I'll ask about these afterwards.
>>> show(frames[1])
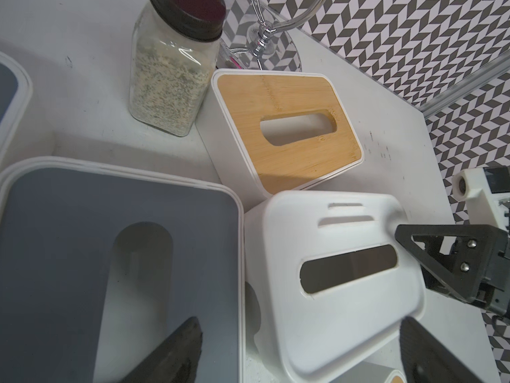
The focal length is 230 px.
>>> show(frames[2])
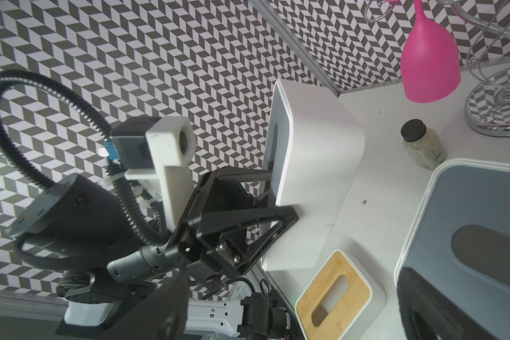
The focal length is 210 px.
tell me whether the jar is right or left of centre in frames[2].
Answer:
right
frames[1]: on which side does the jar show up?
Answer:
left
